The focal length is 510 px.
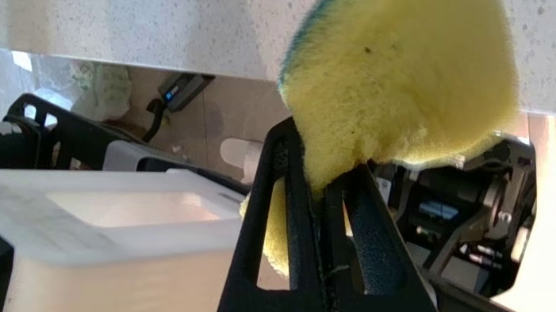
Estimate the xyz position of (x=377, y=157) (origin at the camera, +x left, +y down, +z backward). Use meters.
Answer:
(-0.024, 0.000, -0.124)

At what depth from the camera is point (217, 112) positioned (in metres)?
1.79

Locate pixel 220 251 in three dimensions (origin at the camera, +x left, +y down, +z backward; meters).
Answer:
(0.036, 0.059, -0.311)

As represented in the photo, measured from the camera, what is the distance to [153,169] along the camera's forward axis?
0.52 m

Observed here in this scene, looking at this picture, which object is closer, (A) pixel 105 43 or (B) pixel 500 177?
(A) pixel 105 43

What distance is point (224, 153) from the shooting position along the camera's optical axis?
71.41 inches

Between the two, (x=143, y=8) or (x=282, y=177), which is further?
(x=143, y=8)

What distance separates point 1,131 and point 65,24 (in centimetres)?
16.2

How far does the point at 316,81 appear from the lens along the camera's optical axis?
0.12 meters

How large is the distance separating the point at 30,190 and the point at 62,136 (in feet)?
1.05

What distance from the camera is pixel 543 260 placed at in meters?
0.95

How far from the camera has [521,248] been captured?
3.441 feet

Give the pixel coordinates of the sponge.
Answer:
(401,55)

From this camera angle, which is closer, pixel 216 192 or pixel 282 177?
pixel 282 177

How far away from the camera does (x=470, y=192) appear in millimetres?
1047

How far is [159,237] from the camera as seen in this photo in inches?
11.89

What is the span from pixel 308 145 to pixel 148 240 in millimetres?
193

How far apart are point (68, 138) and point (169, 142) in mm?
1368
